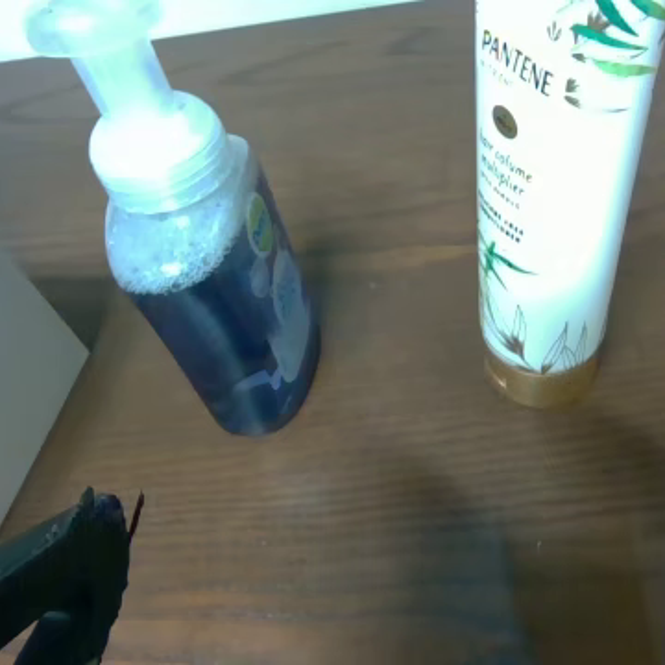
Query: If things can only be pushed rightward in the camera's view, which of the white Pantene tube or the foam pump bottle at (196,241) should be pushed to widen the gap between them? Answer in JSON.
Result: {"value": "the white Pantene tube"}
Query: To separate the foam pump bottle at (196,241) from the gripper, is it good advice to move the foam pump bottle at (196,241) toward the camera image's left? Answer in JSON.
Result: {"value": "yes"}
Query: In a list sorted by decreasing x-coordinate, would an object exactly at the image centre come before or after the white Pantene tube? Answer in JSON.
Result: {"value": "after"}
